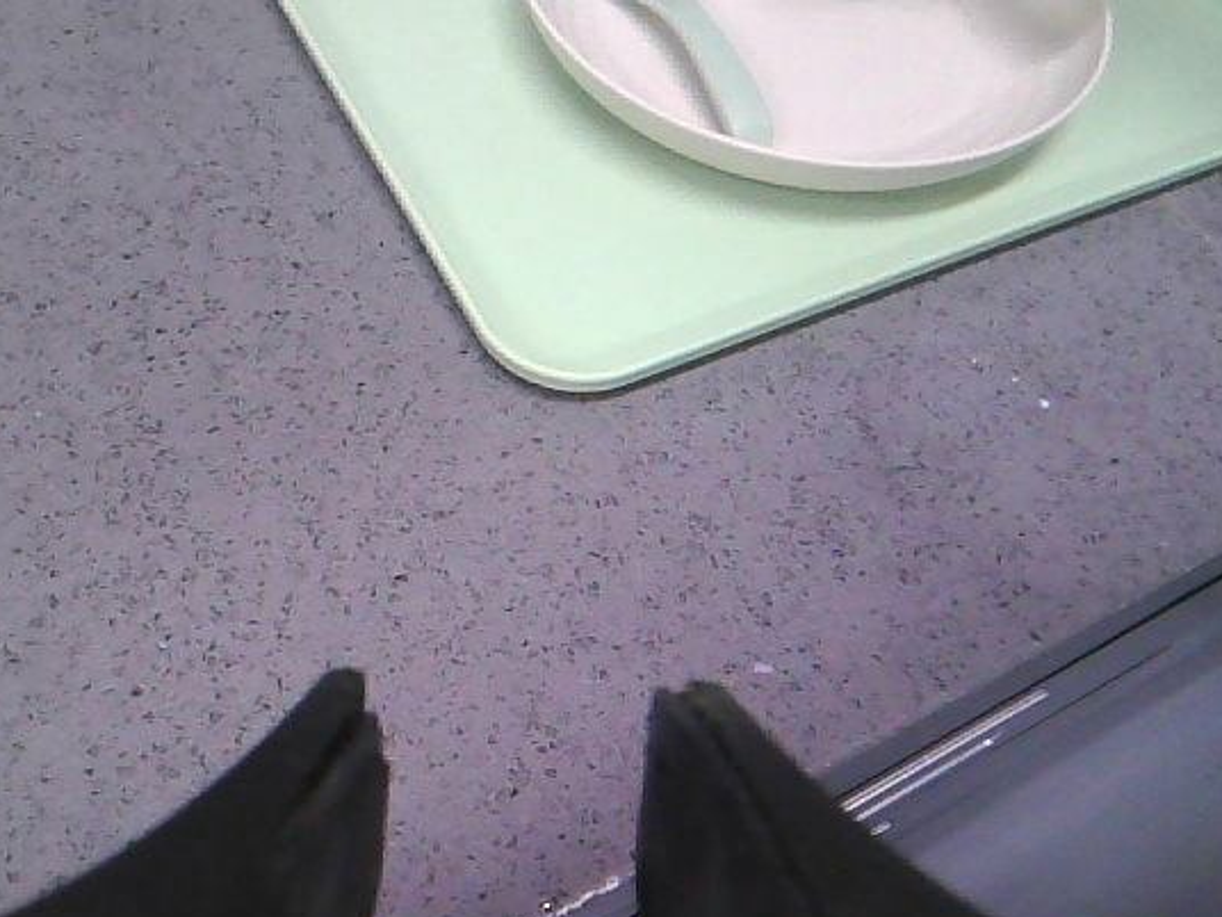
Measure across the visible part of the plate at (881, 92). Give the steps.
Actual size ≈ 17.3 cm
Edge pixels: (591, 95), (1086, 95)
Apparent size = 1086 - 591 = 495 px
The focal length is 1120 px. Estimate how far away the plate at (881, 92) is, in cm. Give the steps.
Distance from the camera = focal length × actual size / apparent size = 1120 × 17.3 / 495 = 39.1 cm
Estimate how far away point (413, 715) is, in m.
0.287
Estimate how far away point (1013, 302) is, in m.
0.380
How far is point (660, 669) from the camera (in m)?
0.299
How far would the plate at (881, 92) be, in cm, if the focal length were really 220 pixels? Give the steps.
Distance from the camera = focal length × actual size / apparent size = 220 × 17.3 / 495 = 7.7 cm
